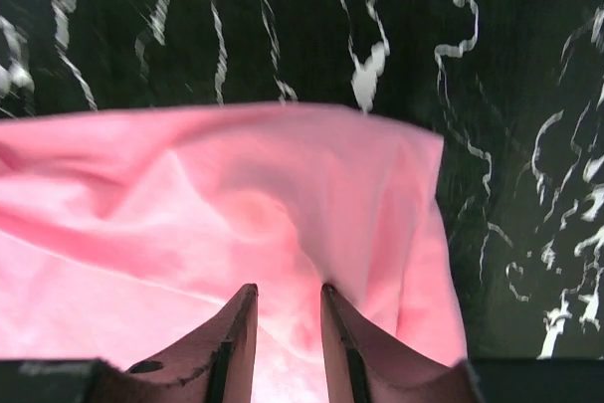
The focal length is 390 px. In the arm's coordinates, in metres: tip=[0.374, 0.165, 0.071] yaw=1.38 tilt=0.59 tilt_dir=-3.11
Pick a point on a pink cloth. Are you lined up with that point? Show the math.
Pink cloth: at (119, 224)
Where the gripper would land: (300, 260)
Offset right in the image ≈ -0.092 m
Offset up in the image ≈ 0.015 m
Image right, in the arm's axes = (cos(yaw), sin(yaw)) = (cos(1.38), sin(1.38)) = (0.190, 0.982)
Image up, in the arm's axes = (-sin(yaw), cos(yaw)) = (-0.982, 0.190)
Move = offset right × image right + offset up × image up = -0.092 × (0.190, 0.982) + 0.015 × (-0.982, 0.190) = (-0.032, -0.087) m
New position = tip + move = (0.374, 0.165) + (-0.032, -0.087) = (0.342, 0.078) m
Length of the move = √((-0.032)² + (-0.087)²) = 0.093 m
Lined up (within 0.02 m)? 0.093 ≥ 0.02, so no
